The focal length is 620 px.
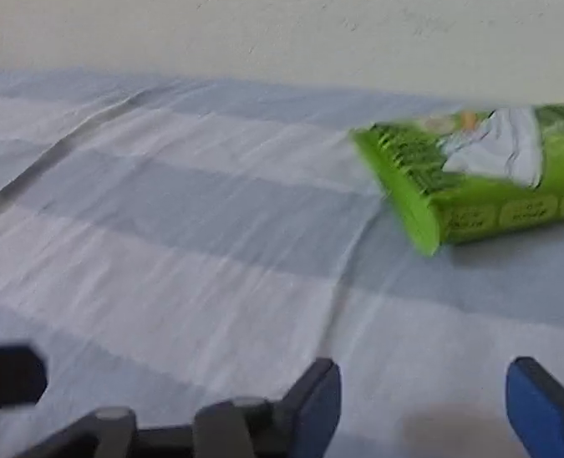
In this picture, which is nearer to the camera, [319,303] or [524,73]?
[319,303]

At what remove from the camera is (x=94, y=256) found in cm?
26.8

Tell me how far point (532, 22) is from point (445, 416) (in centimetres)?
24.0

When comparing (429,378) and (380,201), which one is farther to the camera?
(380,201)

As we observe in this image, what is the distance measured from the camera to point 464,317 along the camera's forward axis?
0.665 feet

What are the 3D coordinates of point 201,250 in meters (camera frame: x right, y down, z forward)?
(-0.034, 0.009, 0.259)

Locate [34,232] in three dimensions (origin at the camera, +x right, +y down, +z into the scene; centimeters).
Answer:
(-12.5, 0.2, 29.3)

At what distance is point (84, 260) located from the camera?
0.874 ft

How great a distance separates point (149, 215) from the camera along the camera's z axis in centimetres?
28.8

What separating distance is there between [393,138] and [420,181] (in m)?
0.036

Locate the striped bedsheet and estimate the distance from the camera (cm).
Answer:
[124, 239], 27.5 cm

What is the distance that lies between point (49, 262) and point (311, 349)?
13.6cm

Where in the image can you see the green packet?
[521, 168]

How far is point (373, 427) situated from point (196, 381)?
61mm

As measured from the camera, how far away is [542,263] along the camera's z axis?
0.714 ft

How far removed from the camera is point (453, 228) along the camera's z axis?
222 millimetres

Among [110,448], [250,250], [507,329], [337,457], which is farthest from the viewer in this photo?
[250,250]

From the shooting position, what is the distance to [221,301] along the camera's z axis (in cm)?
23.1

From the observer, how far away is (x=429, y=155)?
0.808 ft
